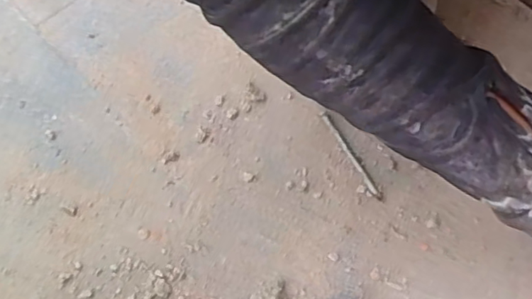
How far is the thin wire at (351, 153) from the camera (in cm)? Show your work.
Endpoints: (323, 112), (379, 199)
True span ≈ 7.2 cm
Apparent span = √((379 − 323)² + (199 − 112)²) = 103 px
Focal length ≈ 560 px
Distance from the camera = focal length × true span ÷ apparent span = 560 × 7.2 ÷ 103 = 39.1 cm
